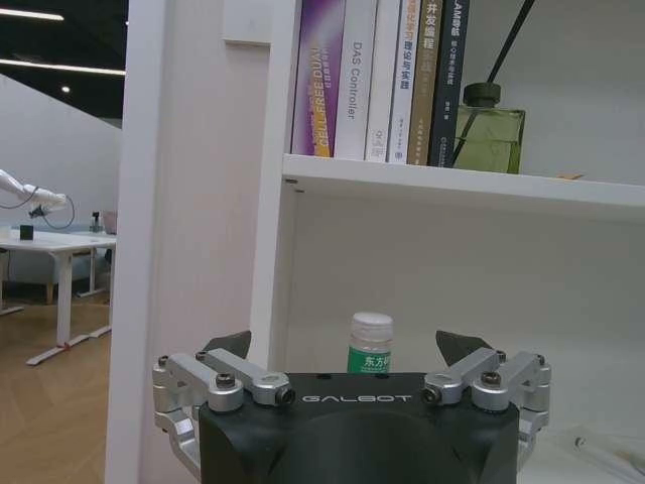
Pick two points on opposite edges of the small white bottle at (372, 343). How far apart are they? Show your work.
Actual size ~ 3.8 cm
Edges: (349, 342), (390, 344)
Apparent size = sqrt((390 - 349)**2 + (344 - 342)**2) = 41 px
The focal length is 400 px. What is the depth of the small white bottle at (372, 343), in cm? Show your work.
Distance from the camera = focal length * actual size / apparent size = 400 * 3.8 / 41 = 37.1 cm
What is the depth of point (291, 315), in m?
0.585
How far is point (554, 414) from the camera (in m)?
0.598
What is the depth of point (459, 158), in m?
0.457
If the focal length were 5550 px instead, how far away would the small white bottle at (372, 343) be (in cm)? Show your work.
Distance from the camera = focal length * actual size / apparent size = 5550 * 3.8 / 41 = 514.4 cm
